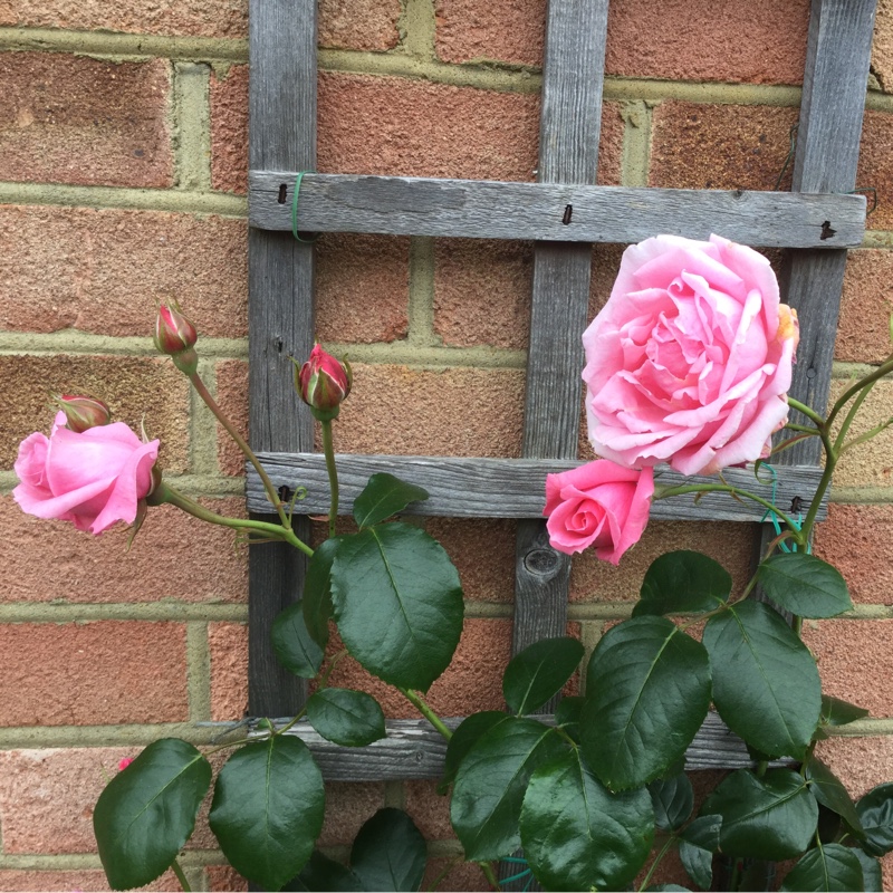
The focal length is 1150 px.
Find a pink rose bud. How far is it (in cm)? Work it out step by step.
Position in the image: (85, 474)
Opposite edges: (19, 478), (151, 471)
Size in the image = sqrt((151 - 19)**2 + (478 - 471)**2) = 132 px
True size ~ 5.5 cm
Depth = focal length * true size / size in the image = 1150 * 5.5 / 132 = 47.9 cm
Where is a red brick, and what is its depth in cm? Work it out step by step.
Position in the image: (424, 130)
Opposite edges: (319, 118), (536, 138)
Size in the image = sqrt((536 - 319)**2 + (138 - 118)**2) = 218 px
True size ~ 11.9 cm
Depth = focal length * true size / size in the image = 1150 * 11.9 / 218 = 62.8 cm
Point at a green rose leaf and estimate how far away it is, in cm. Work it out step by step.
Position in the image: (643, 700)
Opposite edges: (616, 789), (665, 620)
Size in the image = sqrt((665 - 616)**2 + (789 - 620)**2) = 176 px
True size ~ 7.8 cm
Depth = focal length * true size / size in the image = 1150 * 7.8 / 176 = 51.0 cm
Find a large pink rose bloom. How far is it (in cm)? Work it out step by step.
Position in the image: (690, 356)
Opposite edges: (661, 461), (719, 238)
Size in the image = sqrt((719 - 661)**2 + (461 - 238)**2) = 230 px
True size ~ 8.9 cm
Depth = focal length * true size / size in the image = 1150 * 8.9 / 230 = 44.5 cm
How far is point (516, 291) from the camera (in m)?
0.645
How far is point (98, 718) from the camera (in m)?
0.674
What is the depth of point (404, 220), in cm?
60.1
